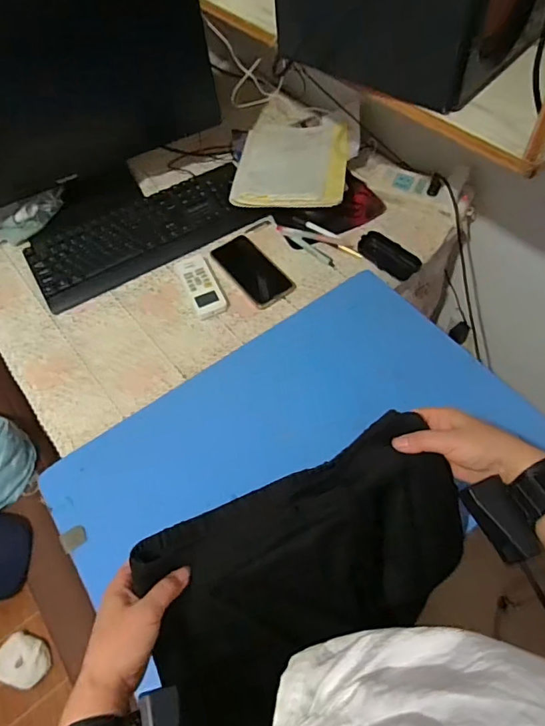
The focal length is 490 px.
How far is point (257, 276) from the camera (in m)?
0.852
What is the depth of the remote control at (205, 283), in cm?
84.4
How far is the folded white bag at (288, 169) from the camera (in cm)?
93.8
